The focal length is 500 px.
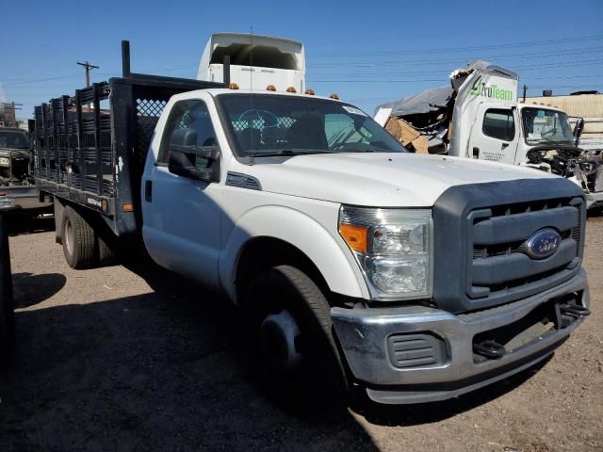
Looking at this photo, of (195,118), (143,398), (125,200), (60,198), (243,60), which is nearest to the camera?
(143,398)

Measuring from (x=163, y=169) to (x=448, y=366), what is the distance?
279cm

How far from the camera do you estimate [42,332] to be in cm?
423

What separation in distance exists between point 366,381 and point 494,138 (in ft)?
29.1

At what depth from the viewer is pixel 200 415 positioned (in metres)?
3.03

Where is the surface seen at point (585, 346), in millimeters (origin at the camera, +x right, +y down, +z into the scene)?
(2282, 965, 4023)

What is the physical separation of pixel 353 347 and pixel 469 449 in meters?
0.96

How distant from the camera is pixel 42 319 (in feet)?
14.9

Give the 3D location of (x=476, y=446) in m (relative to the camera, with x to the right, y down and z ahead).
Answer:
(0.95, 1.20, 2.72)

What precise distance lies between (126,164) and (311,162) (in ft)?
7.56

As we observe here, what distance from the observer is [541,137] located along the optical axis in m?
10.2

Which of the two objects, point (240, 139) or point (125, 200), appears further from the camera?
point (125, 200)

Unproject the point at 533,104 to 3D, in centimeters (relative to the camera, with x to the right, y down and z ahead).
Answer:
(478, -249, 1032)

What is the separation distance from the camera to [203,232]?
3.62 meters

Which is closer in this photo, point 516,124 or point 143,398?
point 143,398

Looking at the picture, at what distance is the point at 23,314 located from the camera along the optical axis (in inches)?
184

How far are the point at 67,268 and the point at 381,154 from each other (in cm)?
461

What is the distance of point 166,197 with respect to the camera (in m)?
4.02

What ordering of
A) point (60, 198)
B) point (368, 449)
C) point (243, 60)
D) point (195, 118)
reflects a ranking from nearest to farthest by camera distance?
1. point (368, 449)
2. point (195, 118)
3. point (60, 198)
4. point (243, 60)

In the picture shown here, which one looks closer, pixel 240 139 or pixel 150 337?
pixel 240 139

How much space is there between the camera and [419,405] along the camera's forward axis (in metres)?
3.17

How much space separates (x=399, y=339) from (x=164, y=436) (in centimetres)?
147

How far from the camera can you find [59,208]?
6.88 m
